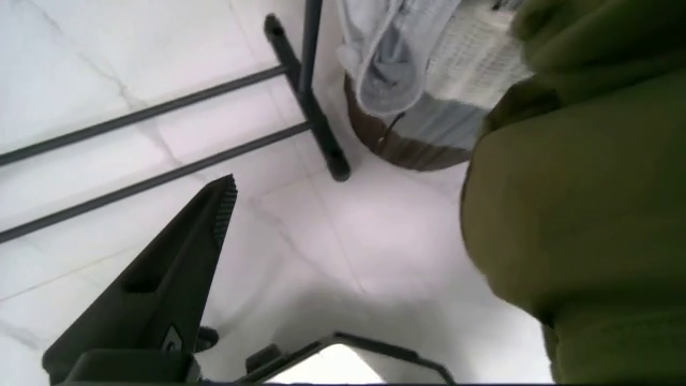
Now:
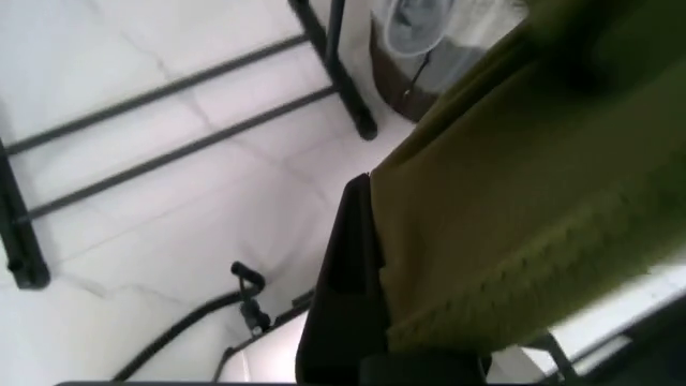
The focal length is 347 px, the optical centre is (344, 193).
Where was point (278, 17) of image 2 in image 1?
[253, 48]
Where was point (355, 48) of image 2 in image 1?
[330, 85]
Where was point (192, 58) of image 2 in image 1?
[158, 86]
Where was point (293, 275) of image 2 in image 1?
[253, 325]
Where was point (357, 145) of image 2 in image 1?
[329, 185]
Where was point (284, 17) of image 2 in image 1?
[259, 48]
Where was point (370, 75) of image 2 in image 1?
[345, 114]
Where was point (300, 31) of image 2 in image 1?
[275, 63]
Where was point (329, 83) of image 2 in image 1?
[302, 119]
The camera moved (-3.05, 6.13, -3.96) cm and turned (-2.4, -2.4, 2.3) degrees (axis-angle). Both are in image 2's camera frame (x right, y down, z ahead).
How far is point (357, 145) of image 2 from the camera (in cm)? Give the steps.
Match in image 1: (329, 185)
Lens distortion: small
Without the rotation = (329, 185) rotated by (2.4, 2.4, -2.3) degrees = (343, 171)
Parallax in y = 171 - 145 = 26 px
Pixels from centre = 171 - 193 = -22 px
Depth = (focal length * move down - pixels from centre * move ahead) / parallax = (347 * 6.13 - (-22) * (-3.96)) / 26 = (2127.11 - 87.12) / 26 = 2039.99 / 26 = 78.5 cm
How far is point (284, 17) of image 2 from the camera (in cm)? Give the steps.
Match in image 1: (259, 48)
Lens distortion: small
Without the rotation = (259, 48) rotated by (2.4, 2.4, -2.3) degrees = (267, 35)
Parallax in y = 35 - 17 = 18 px
Pixels from centre = 35 - 193 = -158 px
Depth = (focal length * move down - pixels from centre * move ahead) / parallax = (347 * 6.13 - (-158) * (-3.96)) / 18 = (2127.11 - 625.68) / 18 = 1501.43 / 18 = 83.4 cm
